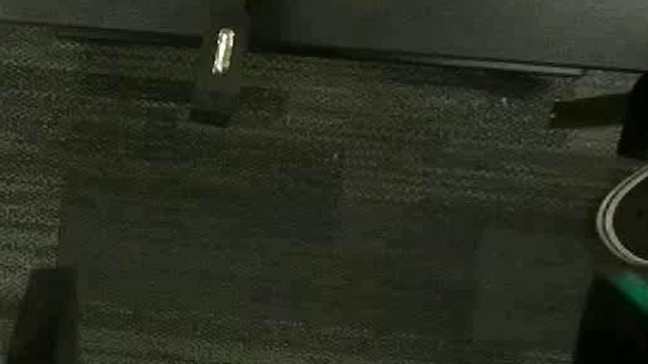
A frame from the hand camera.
From the camera, how far is the surface at 251,281? (Unit: m)
Relative to the camera, the surface at 251,281 sits at a depth of 1.22m.
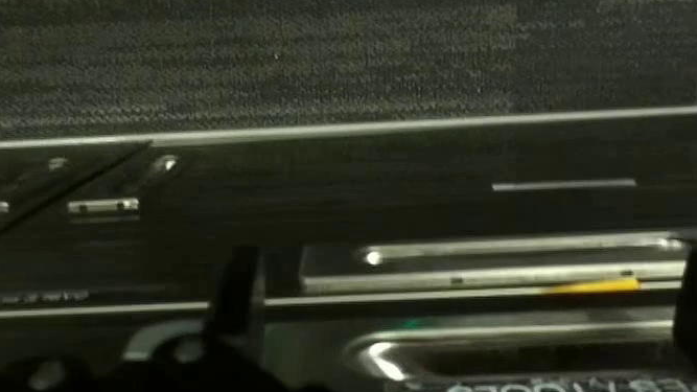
From the camera, how far is the surface at 546,109? (Unit: m)
Relative to the camera, the surface at 546,109 sits at a depth of 1.03m.
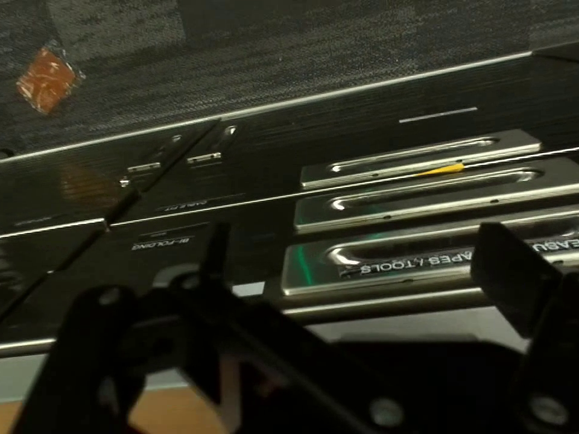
From the camera, how far is the surface at 166,95? (Unit: m)
Relative to the camera, the surface at 166,95 sits at a depth of 1.11m.
